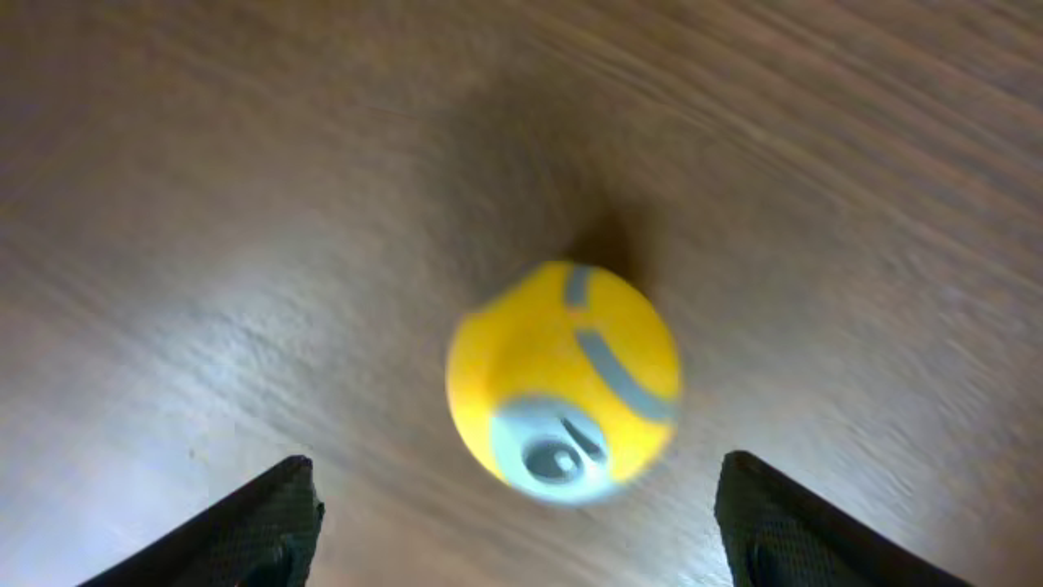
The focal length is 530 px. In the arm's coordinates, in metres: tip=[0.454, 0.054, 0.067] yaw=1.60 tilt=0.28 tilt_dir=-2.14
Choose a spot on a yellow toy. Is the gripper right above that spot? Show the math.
Yellow toy: at (563, 375)
Spot straight below the gripper: (537, 432)
Gap right in the image ≈ 0.004 m
Gap up in the image ≈ 0.012 m
Image right, in the arm's axes = (cos(yaw), sin(yaw)) = (cos(1.60), sin(1.60)) = (-0.029, 1.000)
Image up, in the arm's axes = (-sin(yaw), cos(yaw)) = (-1.000, -0.029)
Move = gap right × image right + gap up × image up = 0.004 × (-0.029, 1.000) + 0.012 × (-1.000, -0.029) = (-0.012, 0.004) m
Target = tip + move = (0.454, 0.054) + (-0.012, 0.004) = (0.442, 0.058) m
Distance to move = √((-0.012)² + 0.004²) = 0.013 m
Lined up (within 0.02 m)? 0.013 < 0.02, so yes
